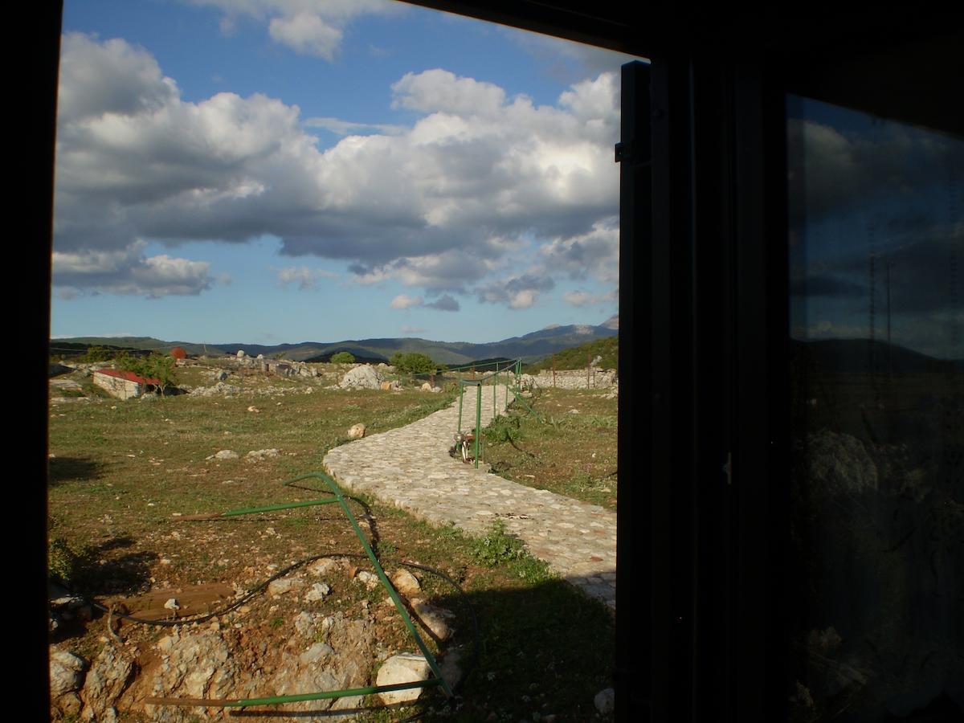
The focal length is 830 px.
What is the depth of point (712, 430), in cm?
284.5
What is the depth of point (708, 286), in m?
2.85
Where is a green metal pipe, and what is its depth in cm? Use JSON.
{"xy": [332, 693], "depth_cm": 403.3}
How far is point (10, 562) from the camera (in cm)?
247.1
